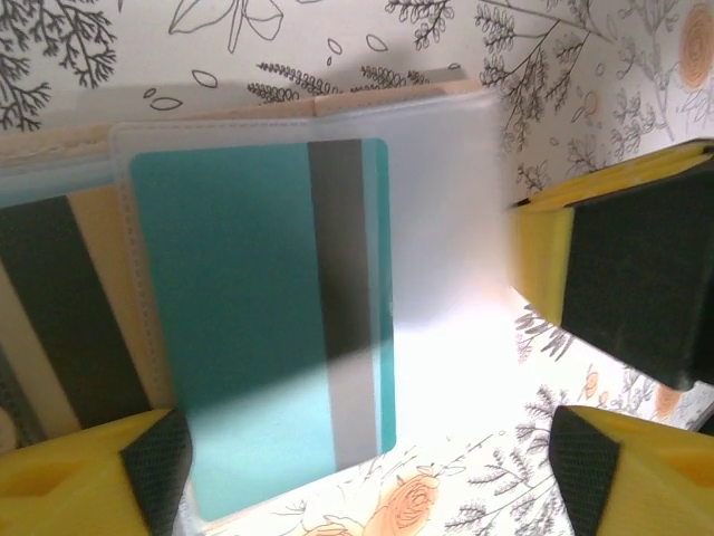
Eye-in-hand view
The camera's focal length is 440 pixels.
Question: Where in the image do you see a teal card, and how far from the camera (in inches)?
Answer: 244,325, 3.9 in

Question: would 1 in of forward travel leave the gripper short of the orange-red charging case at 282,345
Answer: I'd need a view that shows the orange-red charging case, and this one doesn't.

